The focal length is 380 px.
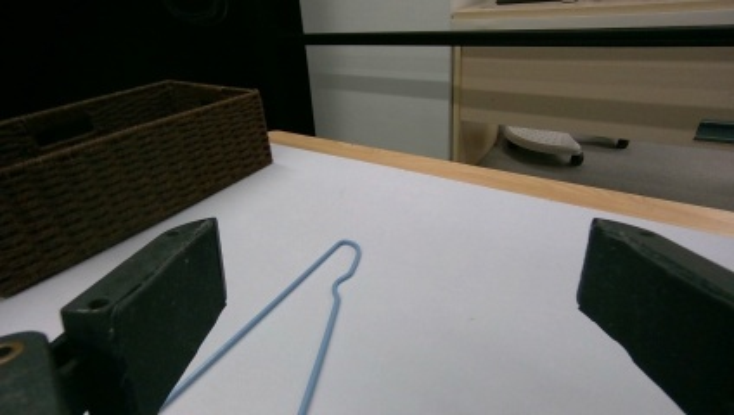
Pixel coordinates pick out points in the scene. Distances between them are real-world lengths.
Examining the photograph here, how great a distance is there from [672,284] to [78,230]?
510mm

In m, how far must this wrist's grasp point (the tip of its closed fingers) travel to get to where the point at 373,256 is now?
0.279

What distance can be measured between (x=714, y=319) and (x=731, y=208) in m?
1.774

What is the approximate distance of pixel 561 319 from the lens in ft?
0.973

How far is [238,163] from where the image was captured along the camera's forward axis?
22.19 inches

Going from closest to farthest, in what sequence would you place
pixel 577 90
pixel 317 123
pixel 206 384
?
pixel 206 384 < pixel 577 90 < pixel 317 123

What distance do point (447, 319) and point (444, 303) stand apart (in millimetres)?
18

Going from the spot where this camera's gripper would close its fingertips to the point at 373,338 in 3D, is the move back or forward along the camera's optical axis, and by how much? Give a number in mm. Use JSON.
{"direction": "forward", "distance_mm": 187}

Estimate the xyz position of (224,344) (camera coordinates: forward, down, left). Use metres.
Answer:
(0.306, 0.113, 0.116)

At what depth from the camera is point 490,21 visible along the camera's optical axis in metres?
1.249

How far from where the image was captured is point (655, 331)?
2.89 inches

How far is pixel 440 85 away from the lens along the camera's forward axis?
1489 millimetres

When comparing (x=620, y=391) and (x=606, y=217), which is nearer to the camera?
(x=620, y=391)

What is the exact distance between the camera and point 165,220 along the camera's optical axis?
0.491 metres

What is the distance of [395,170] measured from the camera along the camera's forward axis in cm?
55.6

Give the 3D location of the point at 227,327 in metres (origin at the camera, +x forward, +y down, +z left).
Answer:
(0.321, 0.104, 0.119)

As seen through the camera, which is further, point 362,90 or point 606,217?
point 362,90

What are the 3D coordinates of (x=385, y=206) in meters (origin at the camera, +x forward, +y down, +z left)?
(0.471, 0.000, -0.023)

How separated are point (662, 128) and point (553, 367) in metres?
1.246

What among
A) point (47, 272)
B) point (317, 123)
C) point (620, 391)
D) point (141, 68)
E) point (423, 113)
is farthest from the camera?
point (317, 123)

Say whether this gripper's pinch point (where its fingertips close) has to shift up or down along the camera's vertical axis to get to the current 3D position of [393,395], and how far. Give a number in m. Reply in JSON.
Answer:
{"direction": "down", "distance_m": 0.122}

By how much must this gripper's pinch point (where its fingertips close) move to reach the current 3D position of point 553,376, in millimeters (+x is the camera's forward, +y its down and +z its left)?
(144, 109, -119)

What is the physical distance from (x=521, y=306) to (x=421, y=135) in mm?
1387

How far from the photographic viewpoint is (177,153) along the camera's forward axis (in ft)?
1.592

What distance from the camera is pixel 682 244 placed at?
358 millimetres

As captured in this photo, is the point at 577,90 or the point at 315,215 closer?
the point at 315,215

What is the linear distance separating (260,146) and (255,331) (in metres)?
0.348
